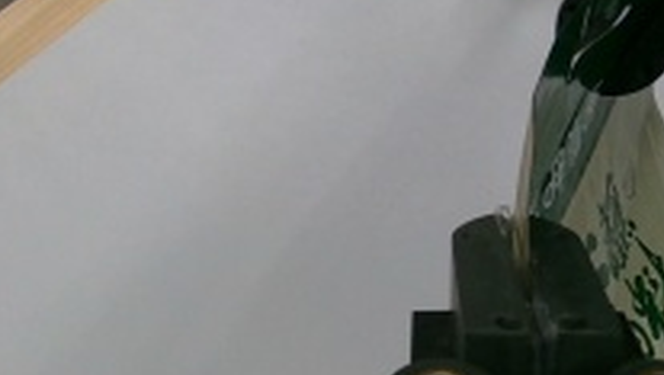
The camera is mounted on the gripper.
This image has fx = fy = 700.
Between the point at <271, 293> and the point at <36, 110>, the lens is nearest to the point at <271, 293>.
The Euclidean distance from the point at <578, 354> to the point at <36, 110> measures 37.0 centimetres.
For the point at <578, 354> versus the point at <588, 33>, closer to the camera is the point at <578, 354>.
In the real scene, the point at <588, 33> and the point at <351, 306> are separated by 17.4 centimetres, point to point.
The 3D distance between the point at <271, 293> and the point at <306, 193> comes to 5.3 centimetres.
